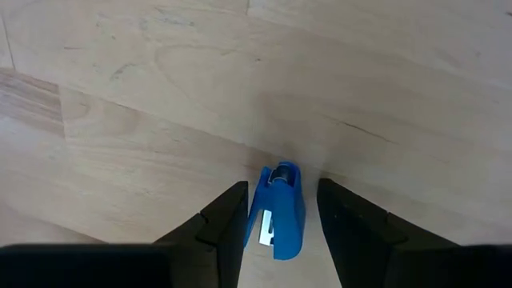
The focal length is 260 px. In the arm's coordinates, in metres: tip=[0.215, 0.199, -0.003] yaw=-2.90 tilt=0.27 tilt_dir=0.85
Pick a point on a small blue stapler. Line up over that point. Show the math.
Small blue stapler: pixel (278, 212)
Spot straight below the gripper: (282, 189)
Error right in the picture ≈ 0.000 m
Error up in the picture ≈ 0.002 m
Picture right, in the arm's axes = (cos(yaw), sin(yaw)) = (cos(-2.90), sin(-2.90)) = (-0.971, -0.239)
Picture up, in the arm's axes = (-sin(yaw), cos(yaw)) = (0.239, -0.971)
Move = error right × picture right + error up × picture up = 0.000 × (-0.971, -0.239) + 0.002 × (0.239, -0.971) = (0.000, -0.002) m
Goal = tip + move = (0.215, 0.199) + (0.000, -0.002) = (0.215, 0.197) m
Distance to move = √(0.000² + (-0.002)²) = 0.002 m
Lined up before the move (within 0.02 m)? 0.002 < 0.02, so yes
